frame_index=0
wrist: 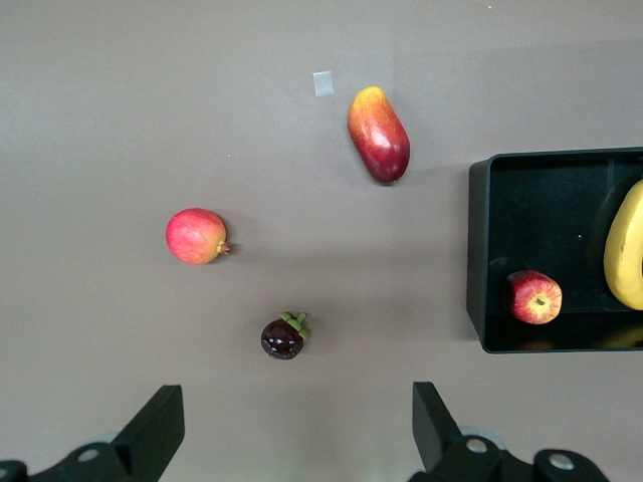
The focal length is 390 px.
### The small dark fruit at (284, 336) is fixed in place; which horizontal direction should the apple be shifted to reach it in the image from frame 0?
left

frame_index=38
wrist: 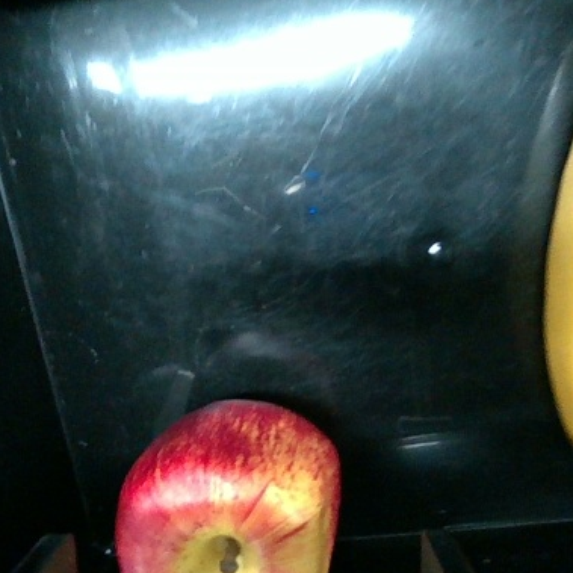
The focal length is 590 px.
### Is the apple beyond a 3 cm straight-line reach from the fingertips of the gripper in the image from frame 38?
no

